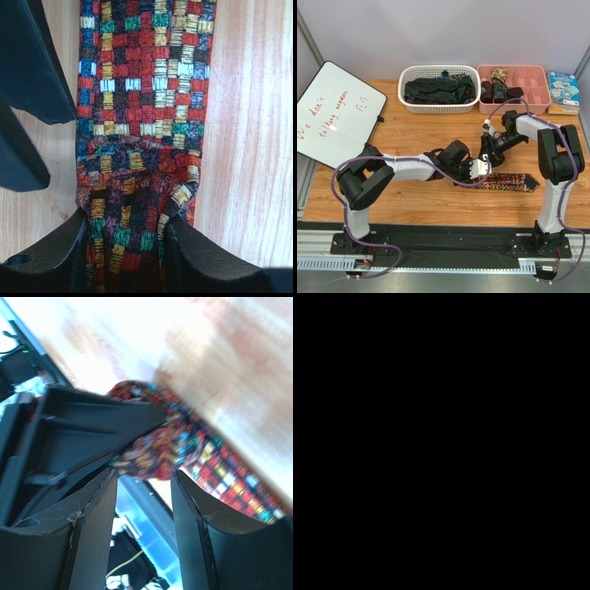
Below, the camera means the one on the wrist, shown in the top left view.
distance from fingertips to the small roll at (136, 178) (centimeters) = 1.8
